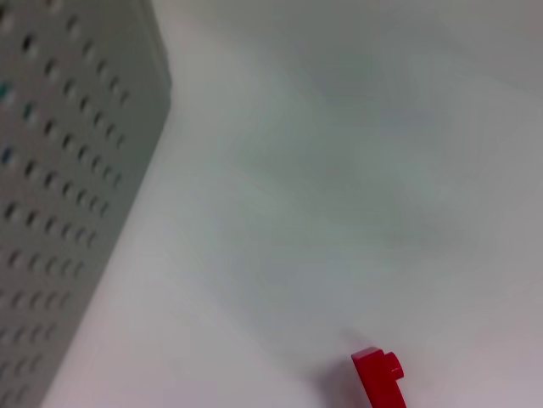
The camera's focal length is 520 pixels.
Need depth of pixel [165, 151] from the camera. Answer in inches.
8.2 in
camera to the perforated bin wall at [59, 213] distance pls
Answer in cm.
13.5 cm
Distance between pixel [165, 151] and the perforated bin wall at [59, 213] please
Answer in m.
0.078 m
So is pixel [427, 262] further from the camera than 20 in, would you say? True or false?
False
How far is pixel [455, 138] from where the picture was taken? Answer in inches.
8.2 in
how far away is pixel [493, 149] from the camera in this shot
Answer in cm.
20.8 cm
